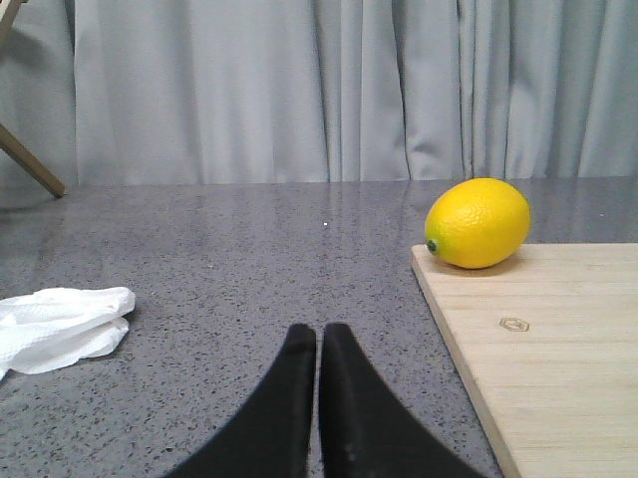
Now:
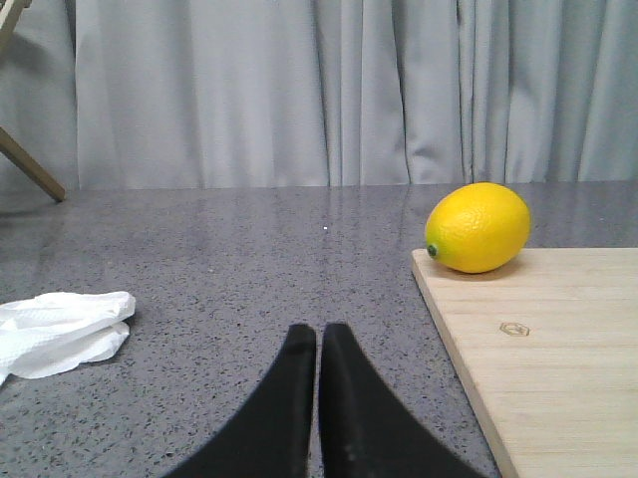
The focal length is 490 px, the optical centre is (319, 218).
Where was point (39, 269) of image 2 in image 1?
[38, 265]
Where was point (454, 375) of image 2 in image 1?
[453, 371]
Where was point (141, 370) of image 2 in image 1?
[140, 366]
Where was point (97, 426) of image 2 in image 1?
[96, 421]
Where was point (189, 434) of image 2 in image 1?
[189, 429]
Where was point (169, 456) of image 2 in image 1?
[169, 451]
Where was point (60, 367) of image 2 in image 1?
[60, 363]
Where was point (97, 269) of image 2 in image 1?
[96, 265]
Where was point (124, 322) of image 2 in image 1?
[123, 317]
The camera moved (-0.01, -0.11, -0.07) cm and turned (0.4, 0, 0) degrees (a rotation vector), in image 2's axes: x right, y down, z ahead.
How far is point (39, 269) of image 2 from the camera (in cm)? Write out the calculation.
In image 1: (38, 265)
Lens distortion: small
Without the rotation = (38, 265) rotated by (-0.4, 0, 0) degrees = (38, 268)
Shift in x = 38 - 39 = -1 px, too small to triangulate
Estimated depth ≈ 45.3 cm
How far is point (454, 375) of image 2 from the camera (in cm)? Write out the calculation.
In image 1: (453, 371)
Lens distortion: small
Without the rotation = (453, 371) rotated by (-0.4, 0, 0) degrees = (453, 375)
Shift in x = 453 - 454 = -1 px, too small to triangulate
Estimated depth ≈ 28.8 cm
